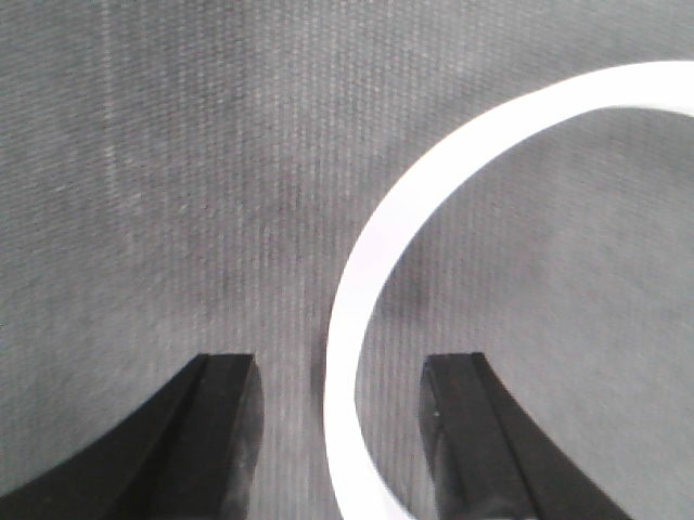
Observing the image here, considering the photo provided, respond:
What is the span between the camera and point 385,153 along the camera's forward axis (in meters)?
0.140

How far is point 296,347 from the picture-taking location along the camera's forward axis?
14.9cm

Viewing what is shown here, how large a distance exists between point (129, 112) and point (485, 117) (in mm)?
91

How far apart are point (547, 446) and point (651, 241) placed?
0.092 meters

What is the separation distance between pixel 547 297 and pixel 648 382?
1.55 inches

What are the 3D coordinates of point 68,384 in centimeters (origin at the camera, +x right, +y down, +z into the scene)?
(-7.4, 4.1, 15.1)

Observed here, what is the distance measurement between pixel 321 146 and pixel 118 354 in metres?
0.080

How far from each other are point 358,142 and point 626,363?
0.318 feet

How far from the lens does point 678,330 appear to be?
5.88 inches

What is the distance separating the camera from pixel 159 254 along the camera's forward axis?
0.145 meters

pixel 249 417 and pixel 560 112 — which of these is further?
pixel 560 112

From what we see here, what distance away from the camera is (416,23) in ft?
0.443

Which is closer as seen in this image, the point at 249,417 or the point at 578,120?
the point at 249,417

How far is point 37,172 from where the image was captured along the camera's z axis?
0.140 meters

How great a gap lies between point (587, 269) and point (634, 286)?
1.4 cm

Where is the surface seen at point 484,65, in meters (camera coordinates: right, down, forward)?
(0.038, -0.043, 0.137)

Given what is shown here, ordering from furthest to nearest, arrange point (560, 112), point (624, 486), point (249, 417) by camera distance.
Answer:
point (624, 486)
point (560, 112)
point (249, 417)

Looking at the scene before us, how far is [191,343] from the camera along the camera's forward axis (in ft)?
0.490

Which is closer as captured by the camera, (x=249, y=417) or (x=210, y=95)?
(x=249, y=417)

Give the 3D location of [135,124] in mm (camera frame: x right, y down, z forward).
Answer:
(-51, -29, 139)

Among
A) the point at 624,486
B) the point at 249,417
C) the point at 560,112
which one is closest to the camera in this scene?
the point at 249,417

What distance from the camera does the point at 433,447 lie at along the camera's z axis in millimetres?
90

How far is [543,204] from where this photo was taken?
0.143 meters
